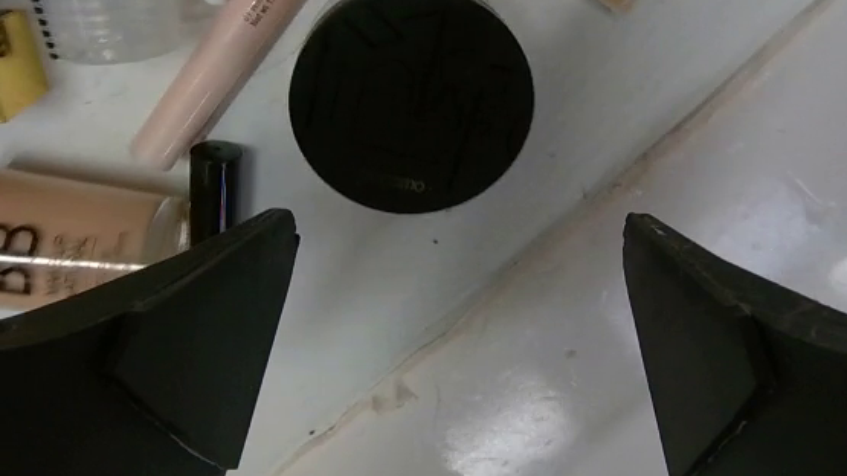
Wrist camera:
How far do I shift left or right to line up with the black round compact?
Left by 1.1 centimetres

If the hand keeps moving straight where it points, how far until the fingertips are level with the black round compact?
2.6 centimetres

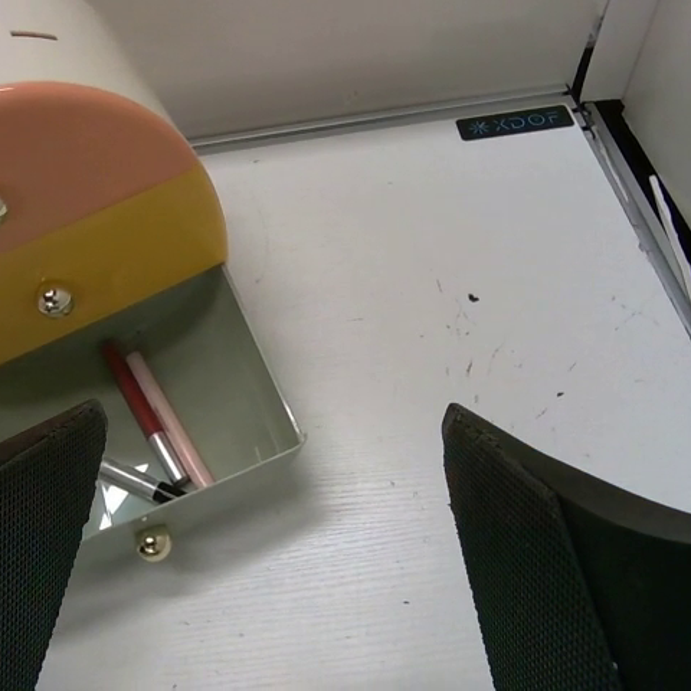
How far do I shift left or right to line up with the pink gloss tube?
Left by 6.3 centimetres

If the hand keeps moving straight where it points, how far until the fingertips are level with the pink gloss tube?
10.1 centimetres

